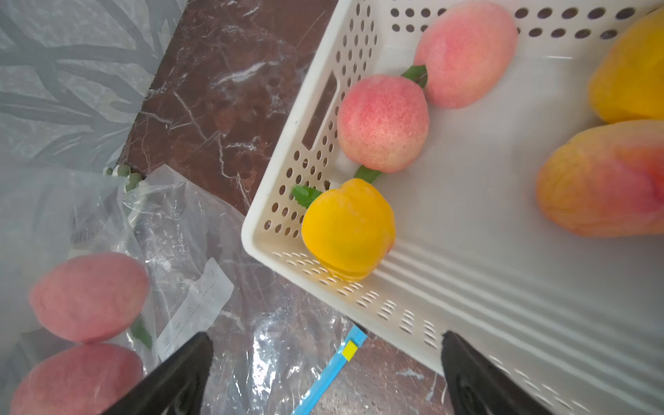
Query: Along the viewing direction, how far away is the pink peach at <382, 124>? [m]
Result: 0.171 meters from the camera.
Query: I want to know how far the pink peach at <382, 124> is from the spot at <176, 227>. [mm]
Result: The distance is about 306 millimeters.
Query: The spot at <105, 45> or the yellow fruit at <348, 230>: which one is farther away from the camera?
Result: I'd go with the spot at <105, 45>.
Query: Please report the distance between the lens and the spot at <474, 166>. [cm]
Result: Estimated at 20.4 centimeters.
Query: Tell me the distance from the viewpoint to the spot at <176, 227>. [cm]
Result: The depth is 32.8 centimeters.
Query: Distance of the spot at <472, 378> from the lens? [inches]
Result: About 3.0 inches.
